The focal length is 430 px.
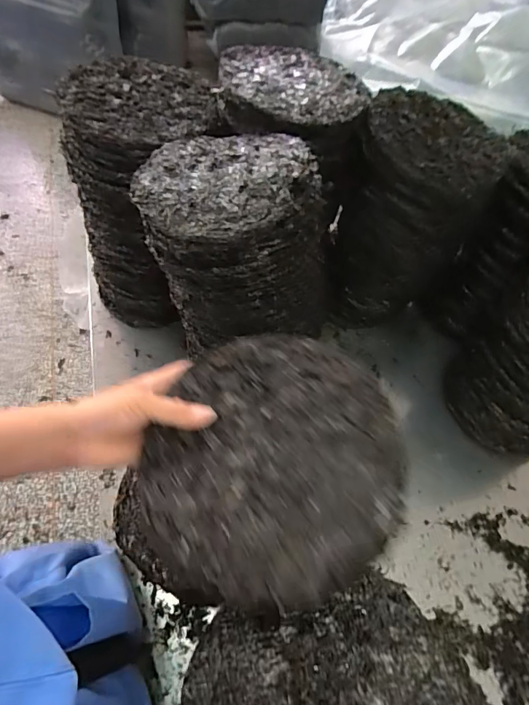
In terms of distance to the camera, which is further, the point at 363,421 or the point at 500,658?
the point at 500,658

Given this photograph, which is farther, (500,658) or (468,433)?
(468,433)

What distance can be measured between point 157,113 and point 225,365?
394 mm

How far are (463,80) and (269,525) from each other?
1.274 m

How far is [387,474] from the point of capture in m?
0.299

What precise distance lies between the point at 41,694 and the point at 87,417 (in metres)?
0.168

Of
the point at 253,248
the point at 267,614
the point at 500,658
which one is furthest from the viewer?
the point at 500,658

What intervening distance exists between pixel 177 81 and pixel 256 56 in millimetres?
119

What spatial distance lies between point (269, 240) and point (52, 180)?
2.566 m

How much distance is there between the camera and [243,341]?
0.382 meters

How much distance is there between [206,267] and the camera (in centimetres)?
45.2

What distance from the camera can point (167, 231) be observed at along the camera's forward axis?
434 mm

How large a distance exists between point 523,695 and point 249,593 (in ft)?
1.575

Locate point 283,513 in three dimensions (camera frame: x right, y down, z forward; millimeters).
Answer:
(13, 112, 296)

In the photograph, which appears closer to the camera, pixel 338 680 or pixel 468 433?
pixel 338 680

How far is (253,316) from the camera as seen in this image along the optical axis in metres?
0.521

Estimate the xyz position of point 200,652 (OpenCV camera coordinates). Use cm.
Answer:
(-4.7, 21.8, 30.9)

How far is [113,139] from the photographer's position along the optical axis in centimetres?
52.4

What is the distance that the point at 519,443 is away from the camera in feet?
2.143

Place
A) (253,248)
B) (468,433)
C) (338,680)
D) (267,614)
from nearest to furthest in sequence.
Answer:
(338,680), (267,614), (253,248), (468,433)

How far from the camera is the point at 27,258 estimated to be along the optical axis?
2003 mm

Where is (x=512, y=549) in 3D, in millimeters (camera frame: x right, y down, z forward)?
(356, 283, 610)

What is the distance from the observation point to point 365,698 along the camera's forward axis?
0.288 metres
